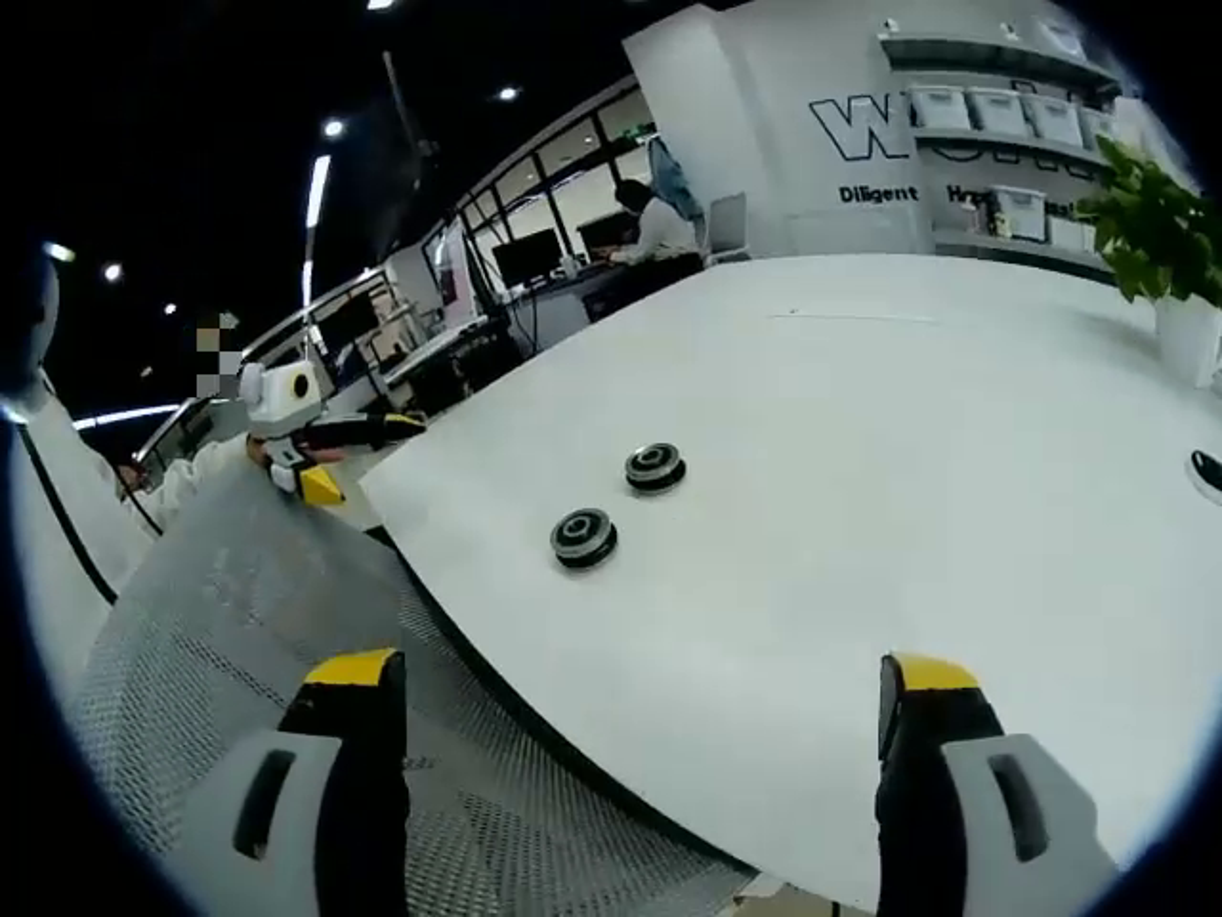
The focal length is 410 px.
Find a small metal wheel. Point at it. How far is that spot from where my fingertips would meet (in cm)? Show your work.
Where the fingertips would meet: pixel (641, 654), depth: about 12.5 cm
Small metal wheel: pixel (583, 535), depth: about 25.2 cm
Forward = object depth - fingertip depth = 25.2 - 12.5 = 12.7 cm
Right of the fingertips: about -3.3 cm
Down from the fingertips: about -2.0 cm
Total distance = sqrt(forward^2 + right^2 + down^2) = sqrt(12.7^2 + (-3.3)^2 + (-2.0)^2) = 13.3 cm
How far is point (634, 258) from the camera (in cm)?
210.4
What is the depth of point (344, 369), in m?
3.322
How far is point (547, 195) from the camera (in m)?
3.788
